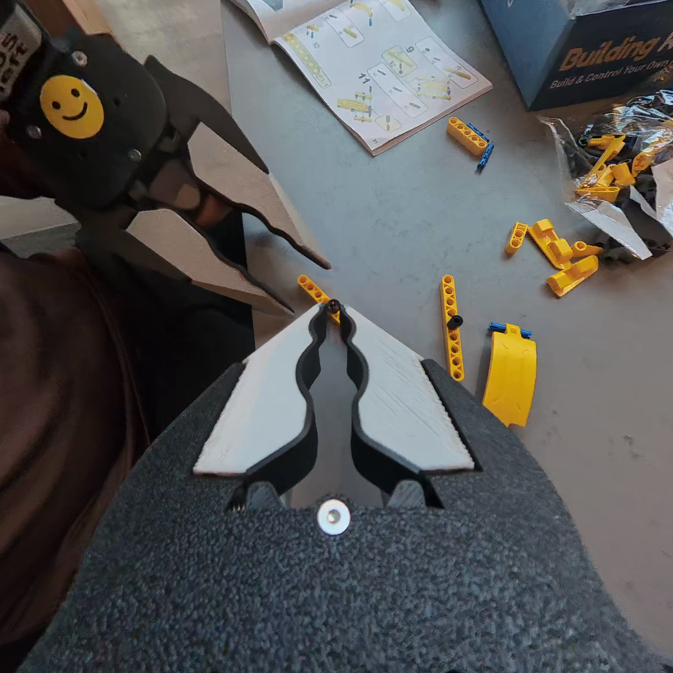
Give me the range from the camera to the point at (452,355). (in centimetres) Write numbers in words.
Eighteen centimetres.
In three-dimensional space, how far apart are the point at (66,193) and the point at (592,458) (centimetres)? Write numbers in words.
Thirty-two centimetres.
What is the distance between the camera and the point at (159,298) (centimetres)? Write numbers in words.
Thirty-one centimetres.
